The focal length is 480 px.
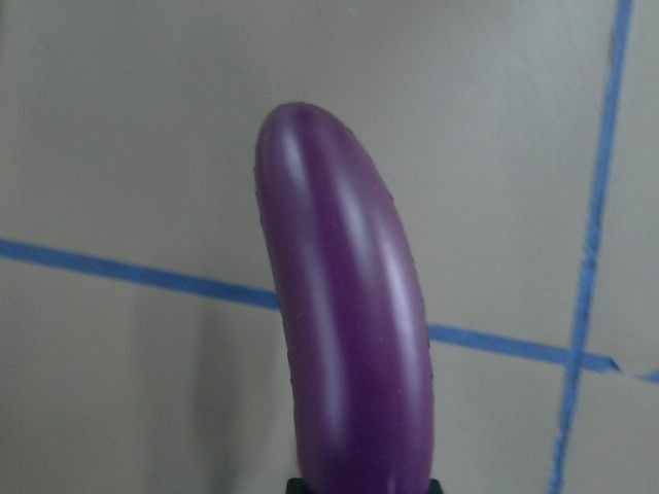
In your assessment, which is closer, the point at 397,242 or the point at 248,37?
the point at 397,242

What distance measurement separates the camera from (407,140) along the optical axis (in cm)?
27.8

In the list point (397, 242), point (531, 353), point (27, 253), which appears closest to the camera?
point (397, 242)

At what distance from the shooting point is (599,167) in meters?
0.287

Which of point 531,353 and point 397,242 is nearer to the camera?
point 397,242

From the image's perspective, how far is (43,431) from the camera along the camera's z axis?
0.856 ft

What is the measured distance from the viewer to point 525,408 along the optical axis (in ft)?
0.930

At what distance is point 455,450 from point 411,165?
0.169m

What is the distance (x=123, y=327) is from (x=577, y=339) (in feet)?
0.864

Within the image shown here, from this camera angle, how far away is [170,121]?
0.882ft

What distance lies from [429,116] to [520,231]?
8.6 cm

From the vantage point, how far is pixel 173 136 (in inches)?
10.58

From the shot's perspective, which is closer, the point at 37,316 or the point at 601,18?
the point at 37,316

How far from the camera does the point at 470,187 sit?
0.281 metres

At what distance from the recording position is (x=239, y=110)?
0.272 meters

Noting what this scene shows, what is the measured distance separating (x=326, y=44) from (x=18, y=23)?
0.562 feet

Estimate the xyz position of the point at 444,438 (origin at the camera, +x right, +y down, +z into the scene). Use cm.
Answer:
(6.7, 11.0, 27.9)

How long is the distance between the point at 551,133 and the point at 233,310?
21.3 cm

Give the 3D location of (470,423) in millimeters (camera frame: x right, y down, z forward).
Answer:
(82, 102, 281)

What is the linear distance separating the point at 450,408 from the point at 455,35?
0.218m

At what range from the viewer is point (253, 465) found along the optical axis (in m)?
0.270

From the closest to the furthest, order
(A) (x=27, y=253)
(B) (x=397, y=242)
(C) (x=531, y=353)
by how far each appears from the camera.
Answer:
(B) (x=397, y=242)
(A) (x=27, y=253)
(C) (x=531, y=353)

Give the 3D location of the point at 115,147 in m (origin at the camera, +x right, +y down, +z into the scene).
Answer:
(-0.119, -0.057, 0.266)
